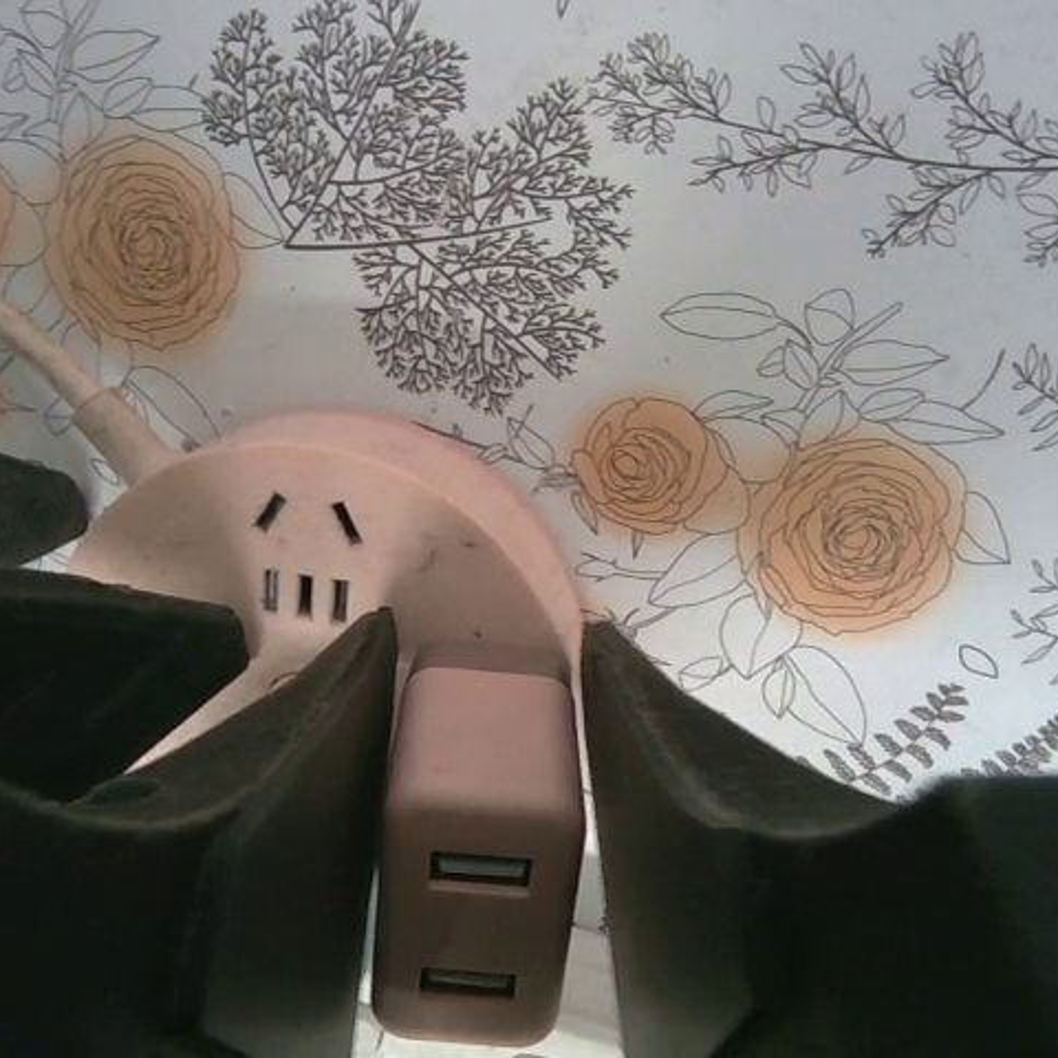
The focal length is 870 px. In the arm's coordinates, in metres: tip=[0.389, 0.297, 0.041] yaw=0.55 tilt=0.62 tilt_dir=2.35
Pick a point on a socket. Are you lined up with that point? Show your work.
Socket: at (338, 497)
Where the gripper would land if it went straight down: (485, 636)
Gap right in the image ≈ -0.025 m
Gap up in the image ≈ 0.025 m
Image right, in the arm's axes = (cos(yaw), sin(yaw)) = (cos(0.55), sin(0.55)) = (0.853, 0.523)
Image up, in the arm's axes = (-sin(yaw), cos(yaw)) = (-0.523, 0.853)
Move = gap right × image right + gap up × image up = -0.025 × (0.853, 0.523) + 0.025 × (-0.523, 0.853) = (-0.034, 0.008) m
Target = tip + move = (0.389, 0.297) + (-0.034, 0.008) = (0.355, 0.305) m
Distance to move = √((-0.034)² + 0.008²) = 0.035 m
Lined up (within 0.02 m)? 0.035 ≥ 0.02, so no
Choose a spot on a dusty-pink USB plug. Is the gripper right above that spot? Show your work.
Dusty-pink USB plug: at (474, 816)
Where the gripper would land if it went straight down: (485, 636)
Gap right in the image ≈ 0.006 m
Gap up in the image ≈ -0.007 m
Image right, in the arm's axes = (cos(yaw), sin(yaw)) = (cos(0.55), sin(0.55)) = (0.853, 0.523)
Image up, in the arm's axes = (-sin(yaw), cos(yaw)) = (-0.523, 0.853)
Move = gap right × image right + gap up × image up = 0.006 × (0.853, 0.523) + (-0.007) × (-0.523, 0.853) = (0.009, -0.003) m
Target = tip + move = (0.389, 0.297) + (0.009, -0.003) = (0.398, 0.294) m
Distance to move = √(0.009² + (-0.003)²) = 0.009 m
Lined up (within 0.02 m)? 0.009 < 0.02, so yes
